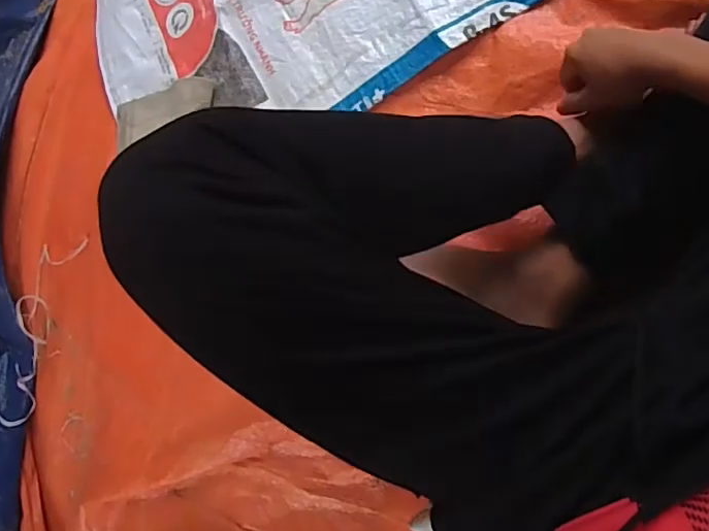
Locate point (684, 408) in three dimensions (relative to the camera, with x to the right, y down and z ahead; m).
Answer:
(0.212, 0.105, 0.377)

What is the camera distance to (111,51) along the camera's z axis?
85.0 cm

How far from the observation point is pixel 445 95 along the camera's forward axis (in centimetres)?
69.2

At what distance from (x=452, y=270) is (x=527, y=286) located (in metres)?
0.072

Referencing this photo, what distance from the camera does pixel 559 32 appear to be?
2.088 ft

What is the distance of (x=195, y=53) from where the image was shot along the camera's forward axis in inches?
32.09

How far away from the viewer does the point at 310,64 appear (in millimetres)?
749

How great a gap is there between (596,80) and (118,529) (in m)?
0.814

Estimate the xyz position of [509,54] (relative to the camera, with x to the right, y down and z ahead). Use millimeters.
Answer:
(168, -229, 651)

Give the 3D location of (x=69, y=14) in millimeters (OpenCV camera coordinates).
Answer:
(-510, -398, 960)

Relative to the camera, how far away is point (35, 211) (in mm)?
923

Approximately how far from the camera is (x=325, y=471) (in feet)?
2.289

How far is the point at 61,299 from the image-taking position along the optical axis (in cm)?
93.1

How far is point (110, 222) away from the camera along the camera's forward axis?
35.8cm
